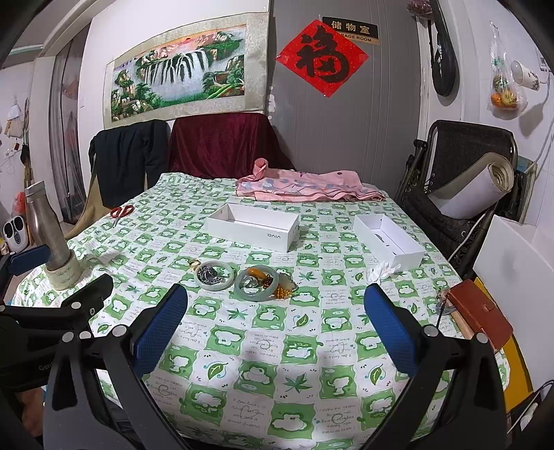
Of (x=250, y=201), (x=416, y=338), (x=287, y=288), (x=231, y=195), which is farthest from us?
(x=231, y=195)

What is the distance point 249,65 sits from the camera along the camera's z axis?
2.617 ft

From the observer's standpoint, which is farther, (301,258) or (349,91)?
(349,91)

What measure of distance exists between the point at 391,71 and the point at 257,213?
984mm

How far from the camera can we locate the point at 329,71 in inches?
31.35

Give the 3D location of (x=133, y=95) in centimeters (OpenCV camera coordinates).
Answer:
(-89.4, -82.7, 92.3)

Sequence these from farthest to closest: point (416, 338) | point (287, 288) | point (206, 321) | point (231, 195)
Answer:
point (231, 195), point (287, 288), point (206, 321), point (416, 338)

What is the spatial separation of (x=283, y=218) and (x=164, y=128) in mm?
941

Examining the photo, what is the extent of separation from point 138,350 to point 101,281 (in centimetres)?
9.2

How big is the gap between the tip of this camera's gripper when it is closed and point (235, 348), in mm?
159

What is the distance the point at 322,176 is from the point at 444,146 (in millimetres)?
602

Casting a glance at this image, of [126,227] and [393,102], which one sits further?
[393,102]

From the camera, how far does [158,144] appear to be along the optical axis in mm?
955

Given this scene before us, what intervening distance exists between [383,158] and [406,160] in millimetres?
138

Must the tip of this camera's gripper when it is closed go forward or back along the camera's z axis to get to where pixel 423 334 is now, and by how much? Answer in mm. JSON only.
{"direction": "back", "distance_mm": 70}

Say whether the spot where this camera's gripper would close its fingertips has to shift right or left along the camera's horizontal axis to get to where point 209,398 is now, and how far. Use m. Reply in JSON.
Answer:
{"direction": "left", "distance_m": 0.072}

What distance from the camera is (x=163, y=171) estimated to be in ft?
3.135

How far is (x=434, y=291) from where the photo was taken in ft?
1.004

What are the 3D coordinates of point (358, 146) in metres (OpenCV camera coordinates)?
(0.409, -0.395, 0.938)

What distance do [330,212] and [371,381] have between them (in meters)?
0.493

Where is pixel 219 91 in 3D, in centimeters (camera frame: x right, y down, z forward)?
(-28.1, -67.7, 88.1)

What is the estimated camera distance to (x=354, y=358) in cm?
21.5

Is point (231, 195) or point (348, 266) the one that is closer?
point (348, 266)

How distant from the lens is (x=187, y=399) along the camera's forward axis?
0.158 metres

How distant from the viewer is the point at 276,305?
0.985 feet

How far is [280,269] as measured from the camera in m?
0.377

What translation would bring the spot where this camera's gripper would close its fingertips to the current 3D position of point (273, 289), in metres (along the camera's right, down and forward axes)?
(-0.004, 0.058, 0.180)
